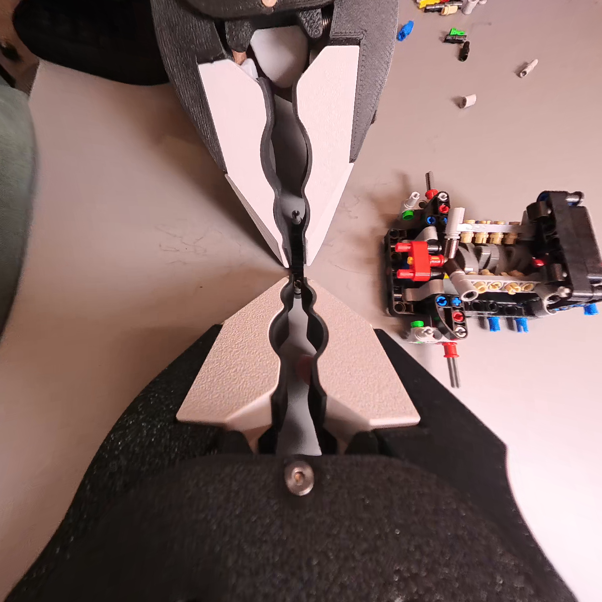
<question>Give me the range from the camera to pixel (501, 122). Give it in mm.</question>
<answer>192 mm.</answer>
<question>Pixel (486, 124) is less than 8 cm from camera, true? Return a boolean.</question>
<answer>False</answer>
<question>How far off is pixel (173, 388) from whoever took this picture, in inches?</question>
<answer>2.8 in.</answer>
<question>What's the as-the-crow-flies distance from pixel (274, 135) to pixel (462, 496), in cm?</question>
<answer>23.1 cm.</answer>
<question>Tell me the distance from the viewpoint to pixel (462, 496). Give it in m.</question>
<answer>0.050 m.</answer>
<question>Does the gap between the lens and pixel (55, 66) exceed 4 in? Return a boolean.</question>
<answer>True</answer>
